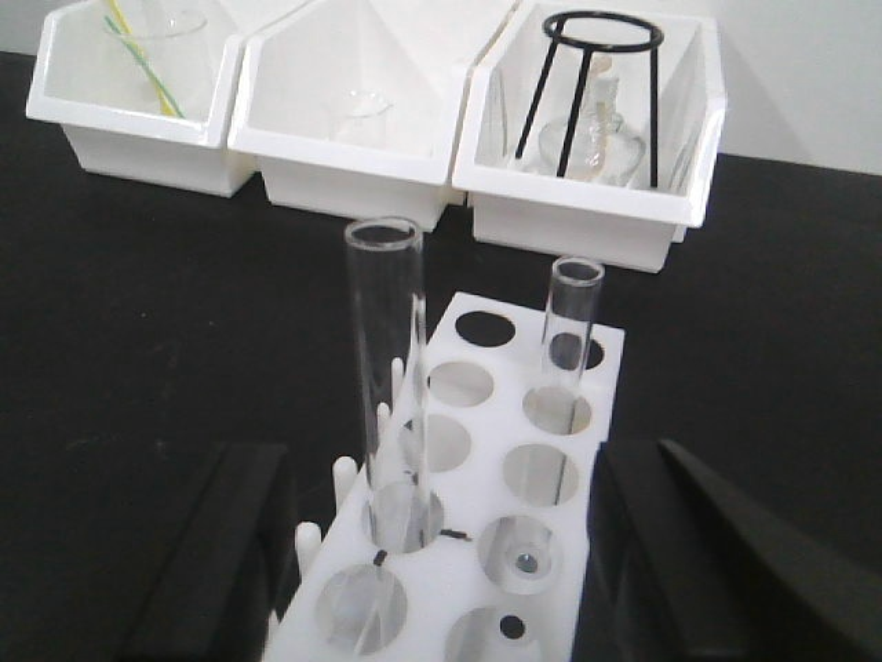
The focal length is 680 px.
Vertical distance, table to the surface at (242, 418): 0.0 centimetres.
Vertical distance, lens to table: 26.1 centimetres.
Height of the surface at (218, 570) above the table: 18.8 centimetres.
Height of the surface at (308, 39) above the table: 9.2 centimetres.
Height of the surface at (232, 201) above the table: 0.0 centimetres.
